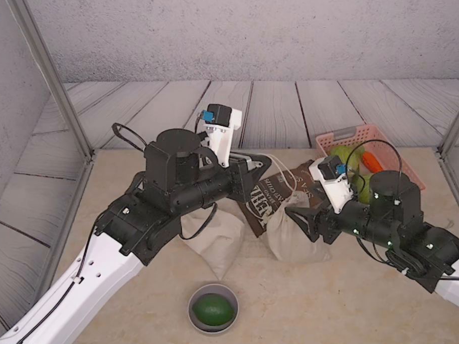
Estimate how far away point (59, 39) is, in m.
0.982
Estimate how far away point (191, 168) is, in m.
0.491
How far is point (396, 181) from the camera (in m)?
0.551
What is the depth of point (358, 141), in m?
1.219
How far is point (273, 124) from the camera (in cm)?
119.2
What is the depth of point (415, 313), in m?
0.891
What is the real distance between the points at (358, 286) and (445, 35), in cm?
68.0
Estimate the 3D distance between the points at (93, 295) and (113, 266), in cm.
3.8
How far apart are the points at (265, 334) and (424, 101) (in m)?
0.813
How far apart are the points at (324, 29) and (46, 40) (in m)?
0.715
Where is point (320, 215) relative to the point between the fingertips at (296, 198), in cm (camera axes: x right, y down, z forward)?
2.7, 2.3, -9.6
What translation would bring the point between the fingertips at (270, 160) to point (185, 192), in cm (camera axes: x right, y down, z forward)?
-12.6, 5.0, -11.8
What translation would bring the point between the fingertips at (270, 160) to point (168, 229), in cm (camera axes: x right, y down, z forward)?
-14.1, 9.5, -15.9
